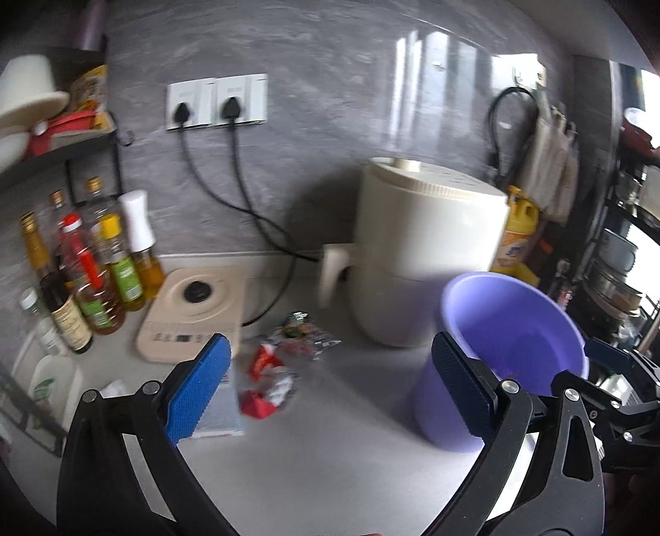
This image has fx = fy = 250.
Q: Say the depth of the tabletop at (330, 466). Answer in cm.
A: 21.7 cm
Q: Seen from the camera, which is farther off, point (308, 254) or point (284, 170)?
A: point (308, 254)
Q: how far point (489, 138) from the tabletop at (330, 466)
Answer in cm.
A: 66.4 cm
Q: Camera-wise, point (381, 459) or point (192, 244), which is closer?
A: point (381, 459)
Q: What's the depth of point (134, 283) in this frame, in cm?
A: 36.5 cm
